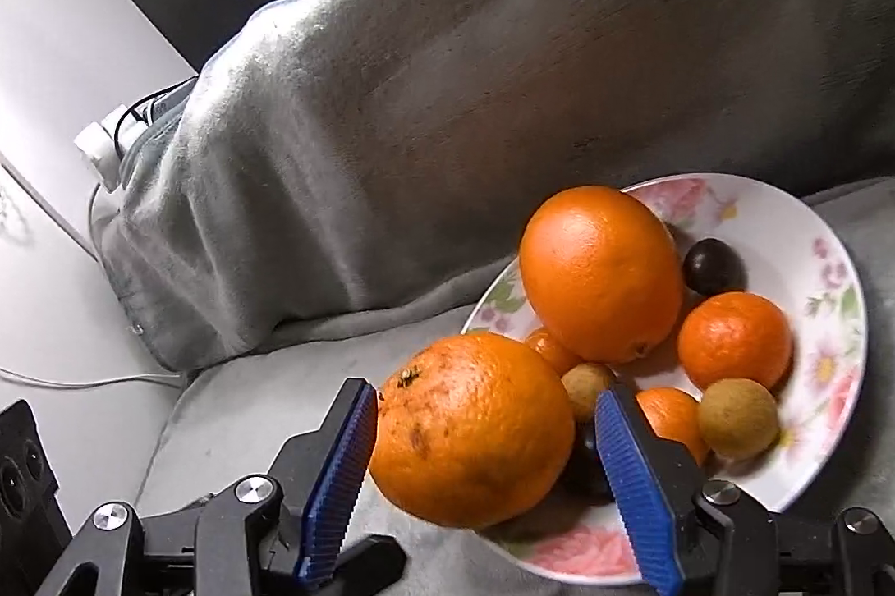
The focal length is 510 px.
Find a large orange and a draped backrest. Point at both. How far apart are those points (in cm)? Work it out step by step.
Large orange: at (597, 272), depth ≈ 17.9 cm
Draped backrest: at (642, 18), depth ≈ 17.2 cm
Offset in the image plane ≈ 10.0 cm
Depth offset = 17.9 - 17.2 = 0.7 cm
Total distance = √(offset in the image plane² + depth offset²) = √(10.0² + 0.7²) = 10.0 cm
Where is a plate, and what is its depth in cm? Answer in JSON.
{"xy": [837, 272], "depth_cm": 14.5}
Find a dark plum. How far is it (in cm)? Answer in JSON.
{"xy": [713, 266], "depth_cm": 18.8}
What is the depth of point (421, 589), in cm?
19.1
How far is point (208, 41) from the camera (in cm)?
72.8
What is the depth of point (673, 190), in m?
0.22
